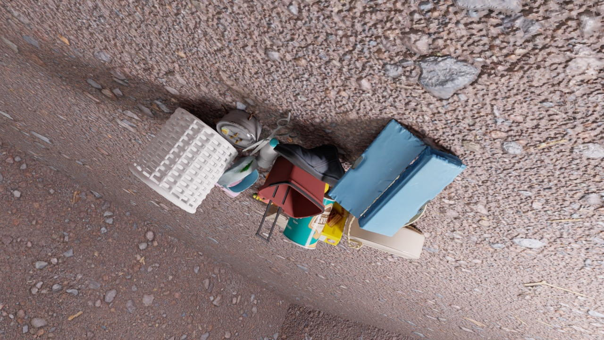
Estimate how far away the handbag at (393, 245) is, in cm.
118.2
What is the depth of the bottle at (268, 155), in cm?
106.6
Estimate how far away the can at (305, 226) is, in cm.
117.5
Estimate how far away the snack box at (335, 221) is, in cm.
125.4
